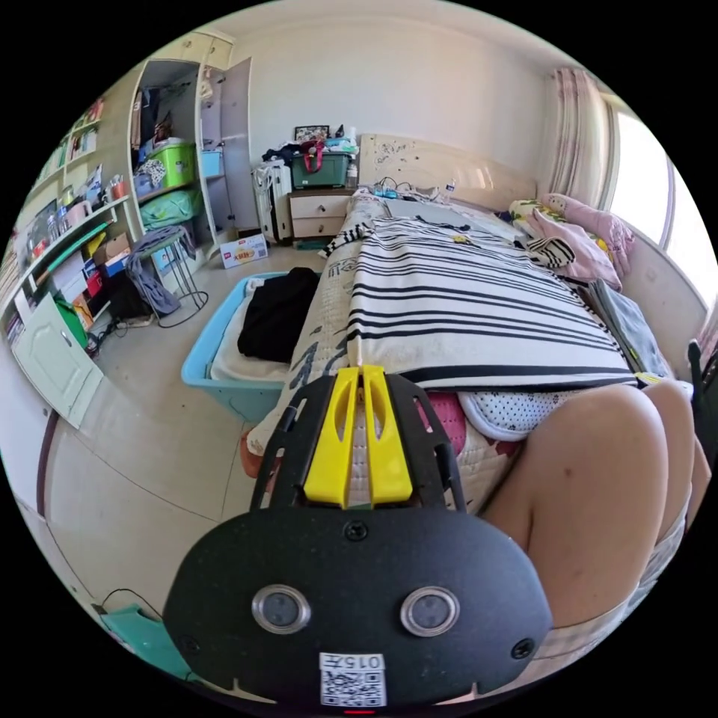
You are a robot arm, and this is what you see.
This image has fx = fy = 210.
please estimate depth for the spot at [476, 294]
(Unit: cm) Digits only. 27.8
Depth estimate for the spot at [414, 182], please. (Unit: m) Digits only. 1.276
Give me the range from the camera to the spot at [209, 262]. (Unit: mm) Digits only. 1419
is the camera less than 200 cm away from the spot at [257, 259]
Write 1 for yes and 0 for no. 1
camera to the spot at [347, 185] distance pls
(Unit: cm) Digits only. 139.6
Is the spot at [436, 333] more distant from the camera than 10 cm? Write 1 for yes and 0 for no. 1
